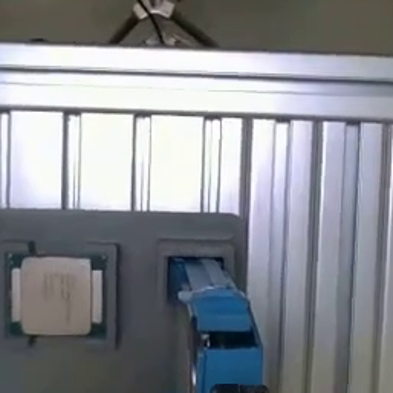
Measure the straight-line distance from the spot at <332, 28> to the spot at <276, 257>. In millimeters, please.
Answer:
920
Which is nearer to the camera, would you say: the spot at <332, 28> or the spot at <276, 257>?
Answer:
spot at <276, 257>
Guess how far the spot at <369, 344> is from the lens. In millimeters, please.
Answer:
344
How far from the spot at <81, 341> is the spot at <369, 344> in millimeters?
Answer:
164
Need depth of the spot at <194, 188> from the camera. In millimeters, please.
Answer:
341
